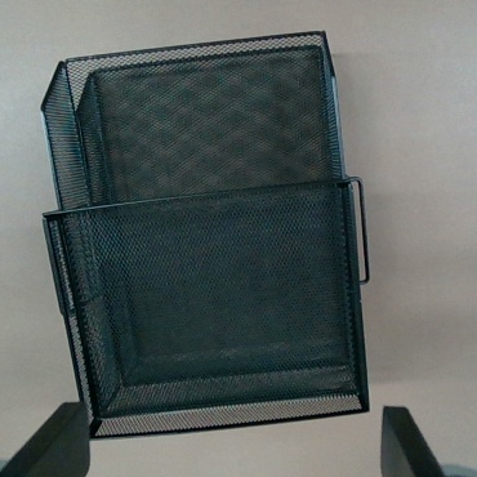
gripper has to go left to reach the basket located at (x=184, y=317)? -> Yep.
What is the depth value of the basket? A rough figure will do. -> 22 inches.
